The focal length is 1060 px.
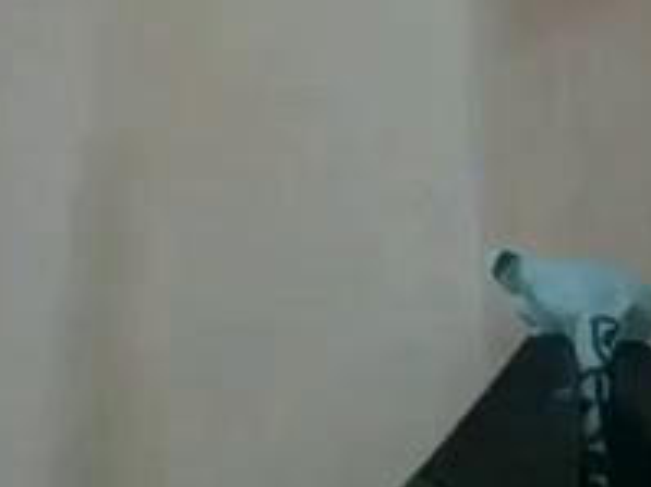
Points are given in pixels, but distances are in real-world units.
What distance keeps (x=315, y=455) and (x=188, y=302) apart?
2.3cm

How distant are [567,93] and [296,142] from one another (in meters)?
0.04

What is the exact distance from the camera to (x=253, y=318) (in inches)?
4.83

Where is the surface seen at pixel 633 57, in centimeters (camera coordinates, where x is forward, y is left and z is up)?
(13.4, -4.0, 2.4)

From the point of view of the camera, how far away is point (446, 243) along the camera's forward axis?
0.410 feet

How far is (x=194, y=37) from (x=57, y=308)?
39 millimetres

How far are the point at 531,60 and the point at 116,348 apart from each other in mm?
62

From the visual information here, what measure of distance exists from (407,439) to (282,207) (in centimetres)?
3.2

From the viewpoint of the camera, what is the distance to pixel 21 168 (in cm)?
13.3

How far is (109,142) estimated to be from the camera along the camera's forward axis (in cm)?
13.4

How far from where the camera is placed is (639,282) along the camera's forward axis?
119 millimetres

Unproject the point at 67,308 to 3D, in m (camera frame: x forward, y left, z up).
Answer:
(0.125, 0.028, -0.007)

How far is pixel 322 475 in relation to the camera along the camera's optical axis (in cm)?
11.5

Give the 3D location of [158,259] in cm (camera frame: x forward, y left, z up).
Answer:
(12.7, 1.9, -0.2)

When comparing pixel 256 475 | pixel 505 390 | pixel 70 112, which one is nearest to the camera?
pixel 505 390

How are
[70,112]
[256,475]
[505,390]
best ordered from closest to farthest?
[505,390]
[256,475]
[70,112]

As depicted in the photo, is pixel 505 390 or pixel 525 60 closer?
pixel 505 390

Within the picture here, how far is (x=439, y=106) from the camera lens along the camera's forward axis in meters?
0.13

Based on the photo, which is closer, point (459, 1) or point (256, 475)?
point (256, 475)

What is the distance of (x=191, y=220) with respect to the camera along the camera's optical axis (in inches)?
5.07

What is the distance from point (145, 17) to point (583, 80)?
5.7 cm

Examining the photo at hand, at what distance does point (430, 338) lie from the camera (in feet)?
0.39
